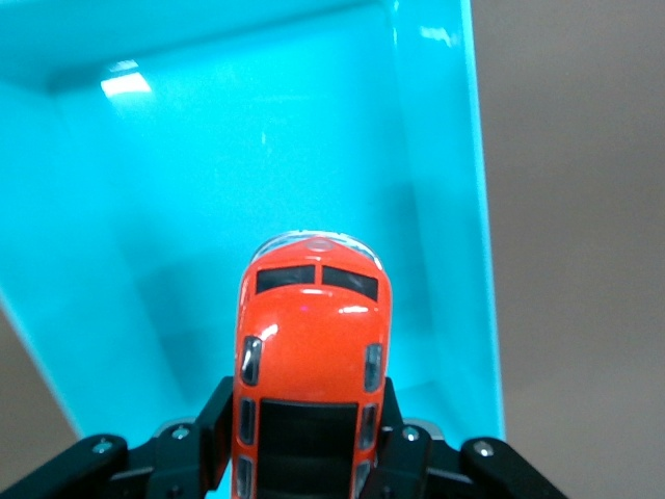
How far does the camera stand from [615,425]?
1.286ft

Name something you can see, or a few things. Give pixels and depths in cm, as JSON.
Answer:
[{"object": "bus", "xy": [311, 355], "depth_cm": 11.5}]

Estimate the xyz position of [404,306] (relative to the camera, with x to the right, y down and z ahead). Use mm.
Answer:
(57, 45, 327)

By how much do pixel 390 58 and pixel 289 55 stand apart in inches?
2.62

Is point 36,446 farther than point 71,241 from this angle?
Yes

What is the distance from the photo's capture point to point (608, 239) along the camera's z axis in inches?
12.80

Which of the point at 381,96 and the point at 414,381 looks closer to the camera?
the point at 381,96

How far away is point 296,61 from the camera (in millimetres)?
262

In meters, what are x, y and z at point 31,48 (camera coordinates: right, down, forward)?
(-0.170, -0.114, 0.224)

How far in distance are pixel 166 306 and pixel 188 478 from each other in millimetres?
242

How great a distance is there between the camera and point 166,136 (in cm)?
27.0

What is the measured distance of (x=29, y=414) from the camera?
33.0 cm

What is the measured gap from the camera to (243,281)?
128mm

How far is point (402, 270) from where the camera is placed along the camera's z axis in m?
0.32

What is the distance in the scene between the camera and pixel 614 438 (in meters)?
0.40

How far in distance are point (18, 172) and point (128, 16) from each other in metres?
0.11

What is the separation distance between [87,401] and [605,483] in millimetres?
491

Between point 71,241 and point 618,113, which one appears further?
point 618,113
